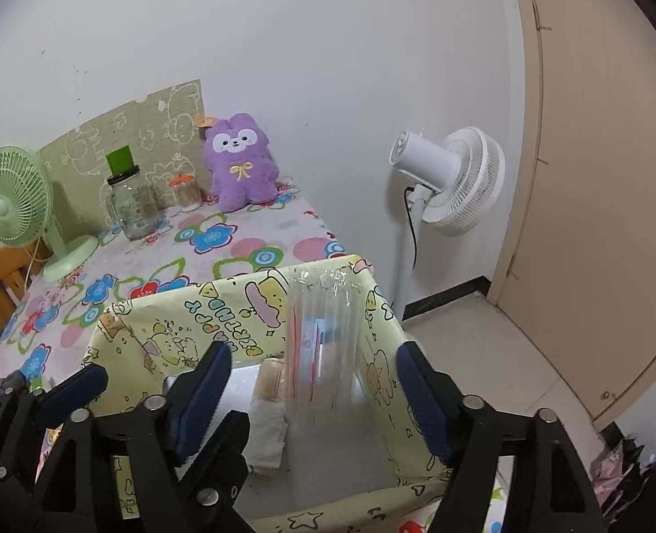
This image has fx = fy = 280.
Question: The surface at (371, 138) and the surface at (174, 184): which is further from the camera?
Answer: the surface at (371, 138)

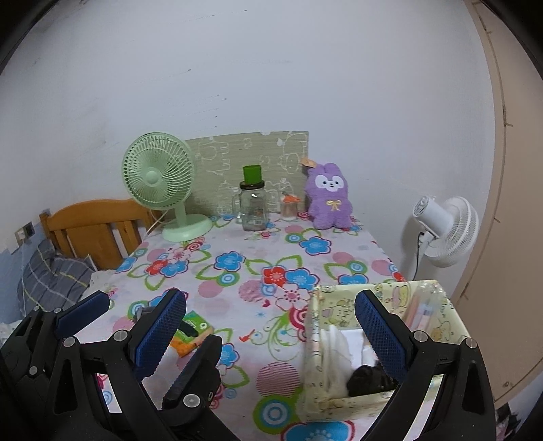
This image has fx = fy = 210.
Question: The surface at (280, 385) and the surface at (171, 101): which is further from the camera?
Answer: the surface at (171, 101)

